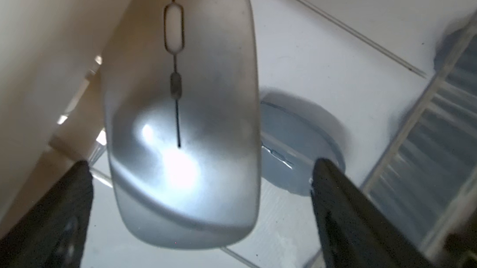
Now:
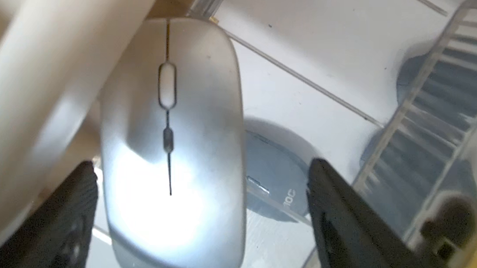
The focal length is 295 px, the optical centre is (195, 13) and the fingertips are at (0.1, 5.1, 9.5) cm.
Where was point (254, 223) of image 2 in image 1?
[271, 195]
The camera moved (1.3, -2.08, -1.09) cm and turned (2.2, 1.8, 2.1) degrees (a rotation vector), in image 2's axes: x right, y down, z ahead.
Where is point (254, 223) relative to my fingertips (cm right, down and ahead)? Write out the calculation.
Same point in image 1: (271, 195)
Lens distortion: small
With the camera's turn undone = (271, 195) rotated by (-2.2, -1.8, -2.1) degrees = (270, 207)
Shift in x = 270 − 254 = 16 px
Pixels from centre = 270 − 195 = 75 px
Depth = (focal length × move right − pixels from centre × move ahead) ÷ shift = (295 × 1.3 − 75 × (-1.09)) ÷ 16 = (383.5 − (-81.75)) ÷ 16 = 465.25 ÷ 16 = 29.1 cm
Right of the camera ≈ 5.9 cm
Down from the camera ≈ 19.4 cm
Offset = (right, down, depth) − fingertips = (5.9, 19.4, 29.1) − (0.1, 5.1, 9.5) = (5.8, 14.3, 19.6) cm
Between the fingers? no
